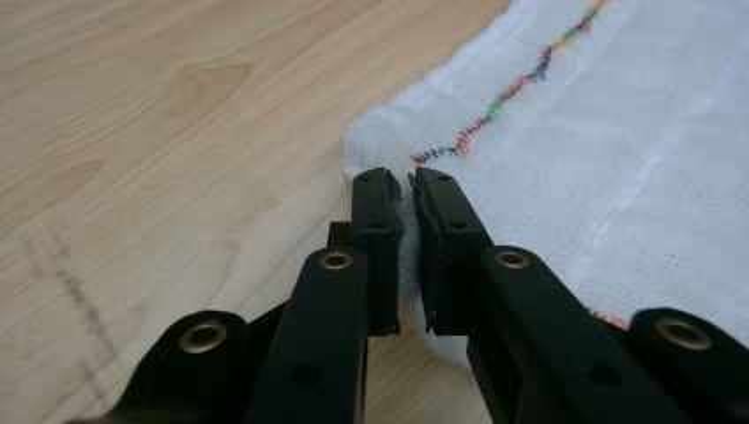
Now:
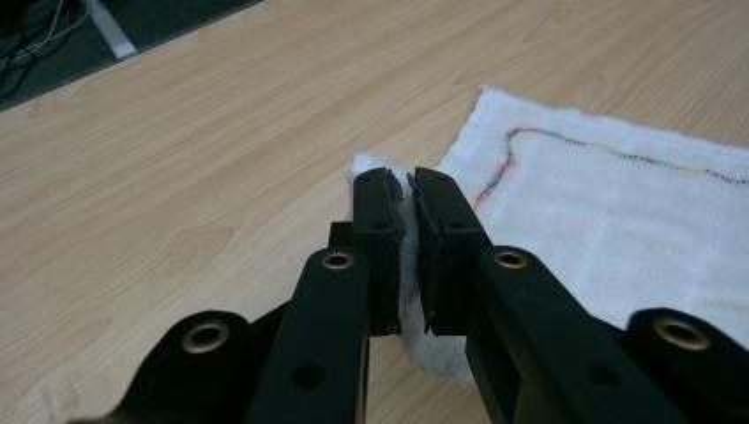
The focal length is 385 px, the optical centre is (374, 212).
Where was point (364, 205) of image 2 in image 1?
on the gripper
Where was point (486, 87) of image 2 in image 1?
out of view
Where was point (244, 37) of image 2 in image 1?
out of view
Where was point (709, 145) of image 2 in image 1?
out of view
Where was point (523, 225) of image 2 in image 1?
[610, 76]
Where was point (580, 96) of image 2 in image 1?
out of view
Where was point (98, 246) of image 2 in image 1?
[78, 79]
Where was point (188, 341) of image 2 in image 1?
on the gripper
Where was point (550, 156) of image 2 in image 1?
[642, 0]
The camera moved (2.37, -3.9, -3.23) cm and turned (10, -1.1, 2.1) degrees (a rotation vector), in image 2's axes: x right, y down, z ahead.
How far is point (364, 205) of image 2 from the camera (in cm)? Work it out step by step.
In image 1: it moves with the camera, so can't triangulate
Depth by eye ≈ 8.9 cm
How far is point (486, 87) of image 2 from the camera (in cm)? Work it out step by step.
In image 1: out of view, so can't triangulate
Depth by eye ≈ 25.9 cm
